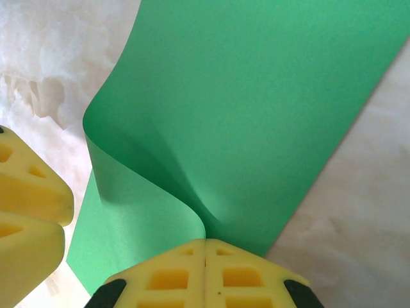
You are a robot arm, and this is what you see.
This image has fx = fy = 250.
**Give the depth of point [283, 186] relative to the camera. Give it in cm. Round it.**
8 cm

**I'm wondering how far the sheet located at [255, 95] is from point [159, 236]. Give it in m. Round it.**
0.07 m

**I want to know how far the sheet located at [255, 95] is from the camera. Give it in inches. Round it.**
3 in

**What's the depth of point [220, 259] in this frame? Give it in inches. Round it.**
3 in

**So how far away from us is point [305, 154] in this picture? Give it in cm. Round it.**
8 cm

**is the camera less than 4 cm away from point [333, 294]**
no

